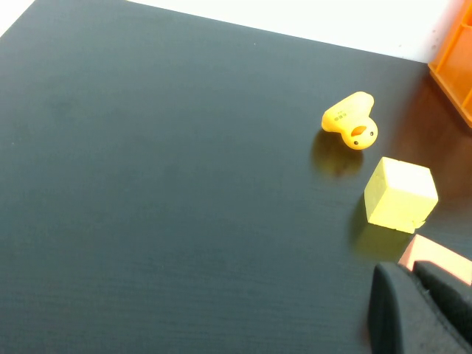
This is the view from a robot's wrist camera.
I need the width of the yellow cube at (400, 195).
5.3 cm.
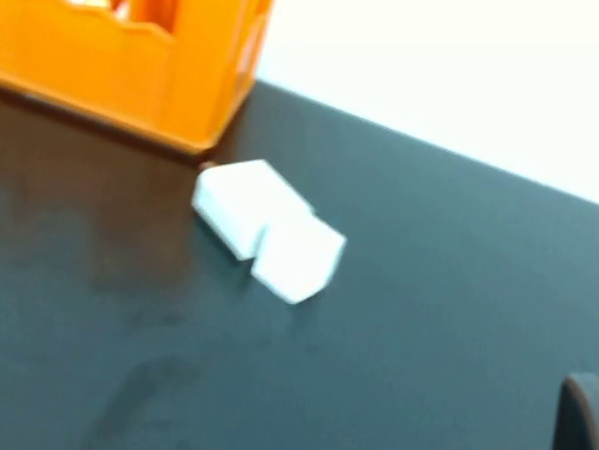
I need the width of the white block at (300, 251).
4.6 cm.
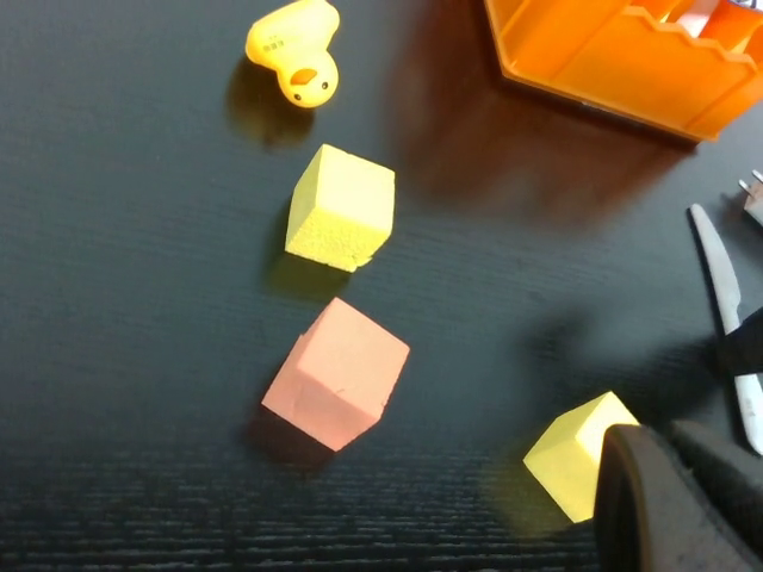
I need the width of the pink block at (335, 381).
4.2 cm.
